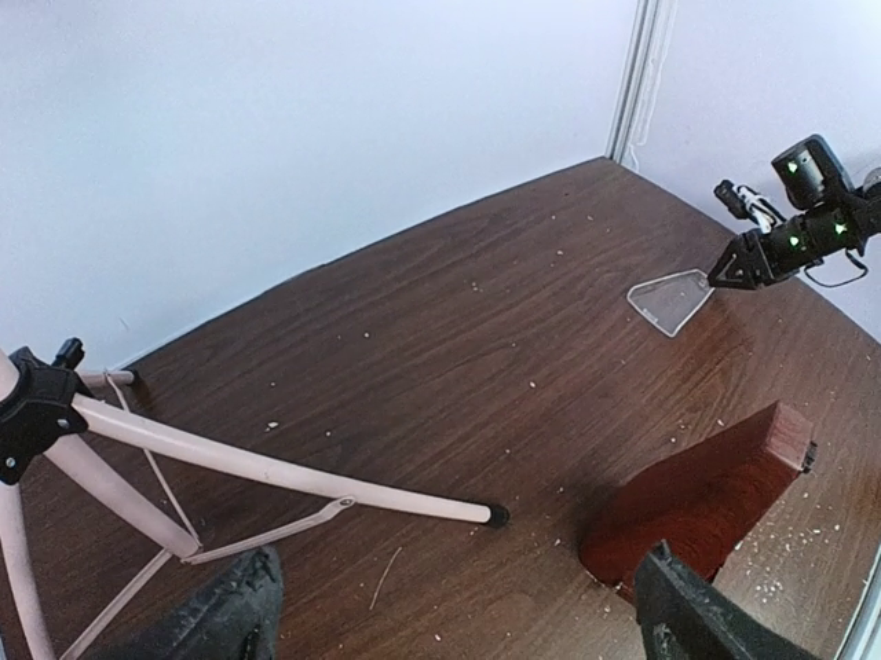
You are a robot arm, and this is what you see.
### What is the remaining forward travel for the fingers to reach the stand leg at x=72, y=454?
2.3 inches in the pointing direction.

### Is the stand leg at x=72, y=454 on the left or right of the gripper as seen in the photo?
That's left.

